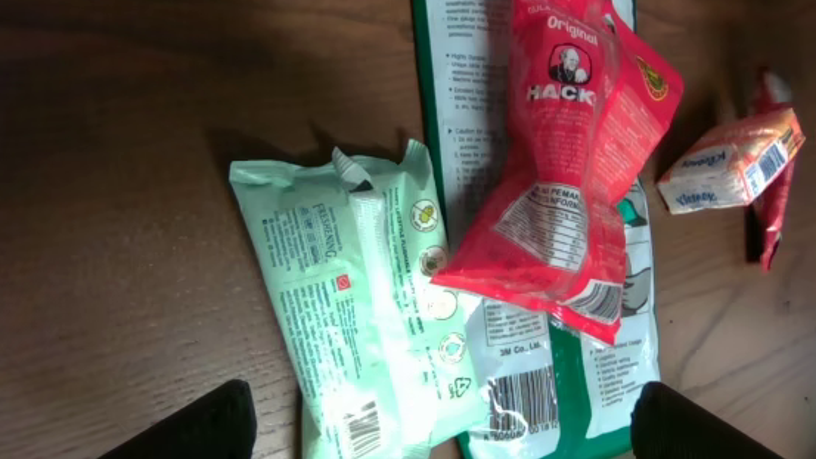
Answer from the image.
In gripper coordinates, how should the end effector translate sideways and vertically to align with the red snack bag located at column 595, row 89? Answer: right by 6.1 centimeters, then up by 4.2 centimeters
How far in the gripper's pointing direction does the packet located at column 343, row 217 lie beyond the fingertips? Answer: 9.0 centimeters
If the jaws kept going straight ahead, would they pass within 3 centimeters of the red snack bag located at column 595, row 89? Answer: nope
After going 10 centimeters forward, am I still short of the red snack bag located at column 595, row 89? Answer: yep
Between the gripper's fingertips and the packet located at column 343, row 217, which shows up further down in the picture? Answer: the gripper's fingertips
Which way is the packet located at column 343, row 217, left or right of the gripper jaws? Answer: left
